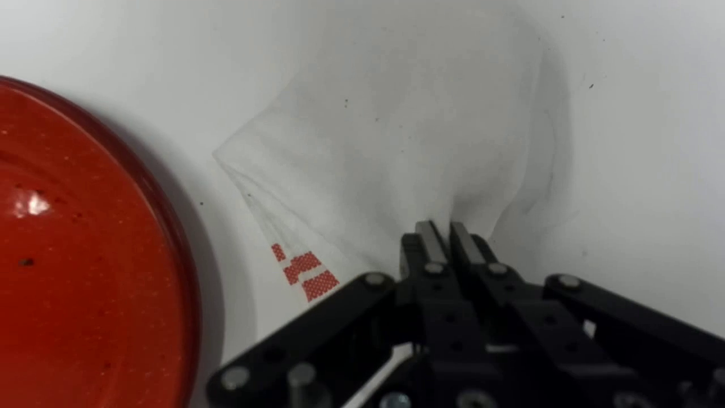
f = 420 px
the point at (593, 292) further from lens than the point at (619, 132)
Reply YES or NO.
=> NO.
the point at (481, 64) further from lens than the point at (316, 347)
Reply YES or NO.
=> YES.
Please tell me the depth of the point at (251, 52) as seen from the camera. I need it in inches.
=> 9
Checking: how far is the point at (158, 124) from my camera right now? I need it in inches.
=> 9
